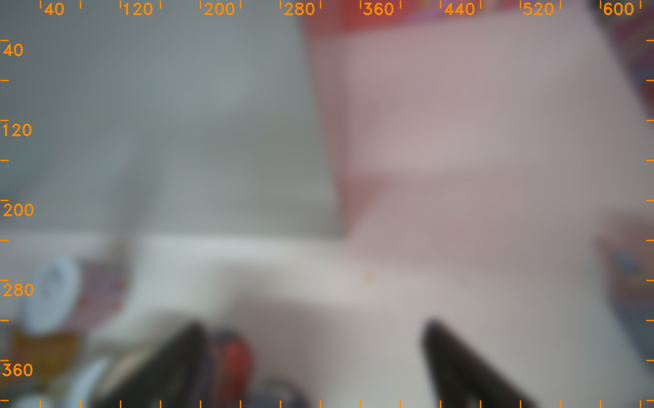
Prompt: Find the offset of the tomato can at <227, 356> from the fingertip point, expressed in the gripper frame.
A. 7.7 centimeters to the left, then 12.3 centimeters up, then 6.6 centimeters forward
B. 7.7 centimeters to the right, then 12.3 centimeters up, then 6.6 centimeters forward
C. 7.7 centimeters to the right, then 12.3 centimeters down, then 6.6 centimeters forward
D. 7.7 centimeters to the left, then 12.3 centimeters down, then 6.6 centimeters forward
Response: D

